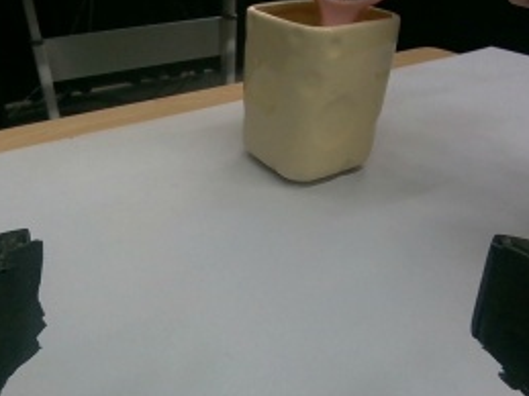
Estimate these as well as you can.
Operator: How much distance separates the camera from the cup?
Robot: 274 mm
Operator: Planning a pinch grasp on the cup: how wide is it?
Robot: 100 mm
